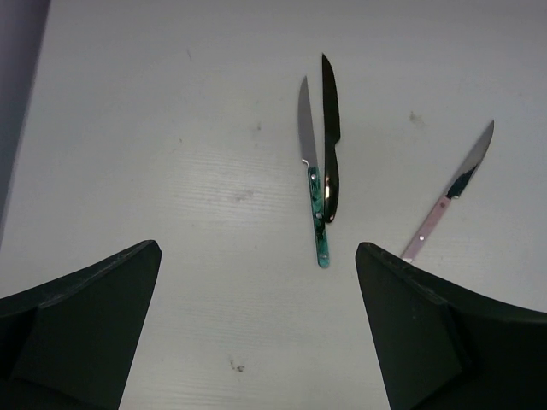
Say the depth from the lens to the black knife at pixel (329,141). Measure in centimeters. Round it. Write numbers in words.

thirty-nine centimetres

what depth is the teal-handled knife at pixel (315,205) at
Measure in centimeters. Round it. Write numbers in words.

thirty-eight centimetres

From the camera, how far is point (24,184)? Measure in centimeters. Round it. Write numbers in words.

thirty-eight centimetres

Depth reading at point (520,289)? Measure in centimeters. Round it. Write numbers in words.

thirty-six centimetres

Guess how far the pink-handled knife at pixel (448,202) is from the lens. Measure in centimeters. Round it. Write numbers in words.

thirty-eight centimetres

